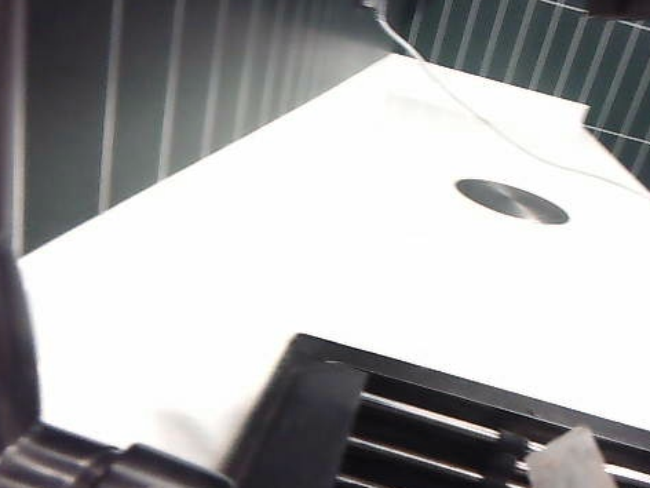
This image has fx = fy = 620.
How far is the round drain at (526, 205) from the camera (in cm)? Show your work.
Real size ≈ 16.1 cm
Endpoints: (456, 185), (568, 217)
Size in the image = sqrt((568 - 456)^2 + (217 - 185)^2) = 116 px
Depth = focal length * real size / size in the image = 620 * 16.1 / 116 = 86.1 cm
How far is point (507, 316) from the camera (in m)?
0.521
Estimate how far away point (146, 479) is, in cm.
15.4
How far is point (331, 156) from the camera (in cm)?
83.2
